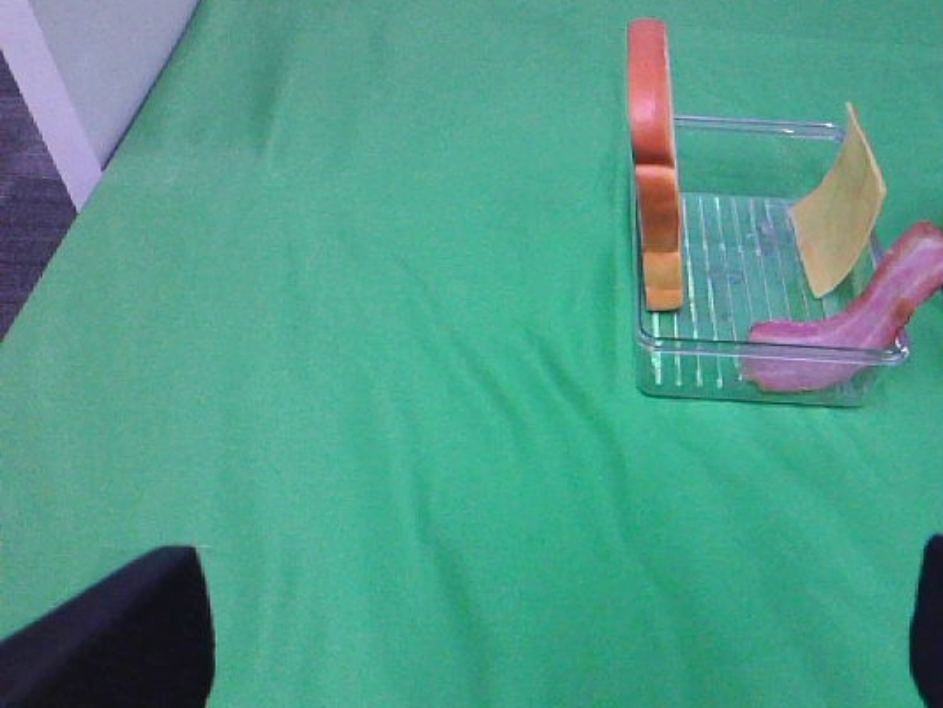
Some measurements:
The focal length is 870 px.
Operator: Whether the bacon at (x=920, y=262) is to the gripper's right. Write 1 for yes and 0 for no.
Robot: 1
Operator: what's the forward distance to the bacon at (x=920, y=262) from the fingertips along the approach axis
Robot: 315 mm from the fingertips.
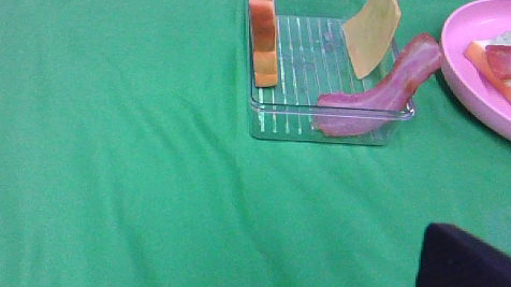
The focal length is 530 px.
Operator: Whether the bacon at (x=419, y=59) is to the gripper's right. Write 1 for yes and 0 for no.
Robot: 1
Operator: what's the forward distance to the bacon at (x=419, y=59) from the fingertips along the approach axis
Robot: 316 mm from the fingertips.
